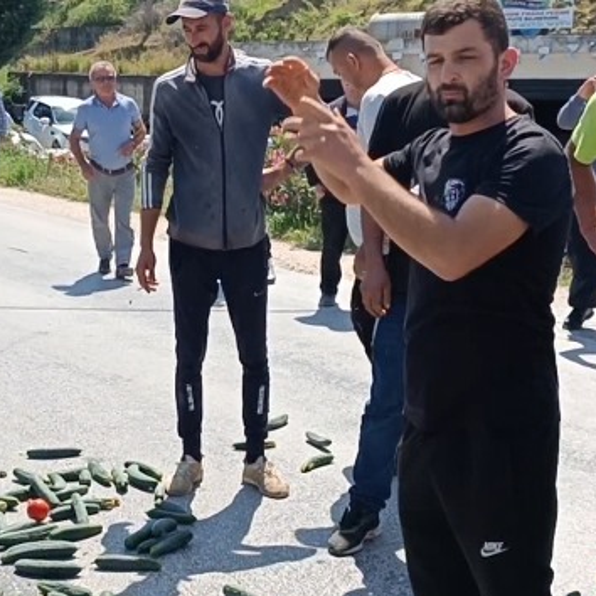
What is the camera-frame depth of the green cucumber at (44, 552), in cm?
585.7
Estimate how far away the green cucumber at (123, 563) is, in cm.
574.6
